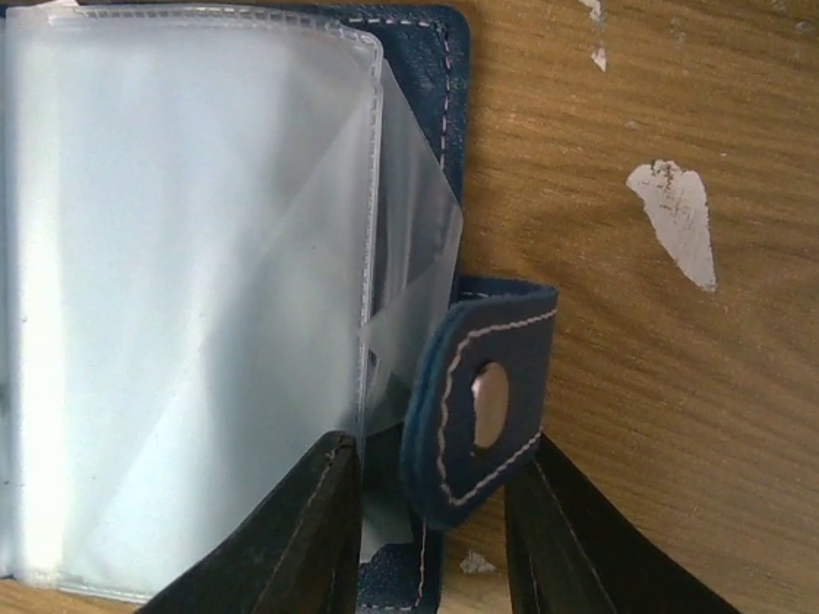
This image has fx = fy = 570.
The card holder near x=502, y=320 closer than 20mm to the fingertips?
nope
